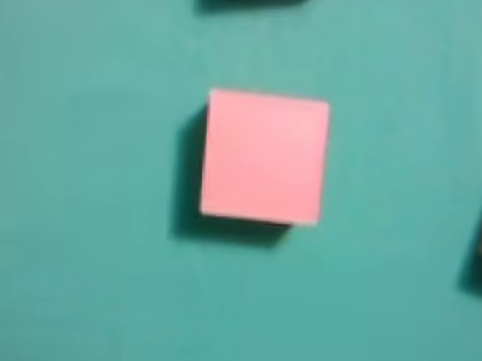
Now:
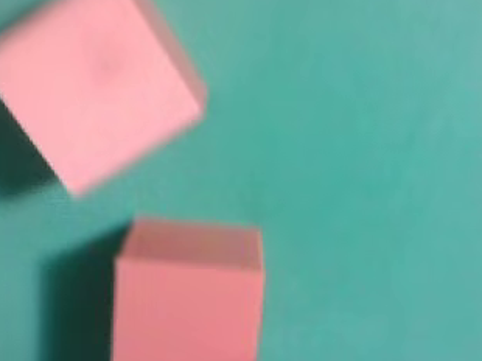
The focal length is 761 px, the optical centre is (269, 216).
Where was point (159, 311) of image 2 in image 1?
out of view
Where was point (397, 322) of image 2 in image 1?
out of view
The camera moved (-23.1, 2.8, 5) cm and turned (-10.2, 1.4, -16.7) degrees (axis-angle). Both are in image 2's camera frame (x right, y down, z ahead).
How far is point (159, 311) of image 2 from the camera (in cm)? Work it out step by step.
Match in image 1: out of view, so can't triangulate
Depth ≈ 15.6 cm
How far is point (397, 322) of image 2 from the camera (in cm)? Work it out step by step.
Match in image 1: out of view, so can't triangulate
Depth ≈ 19.2 cm
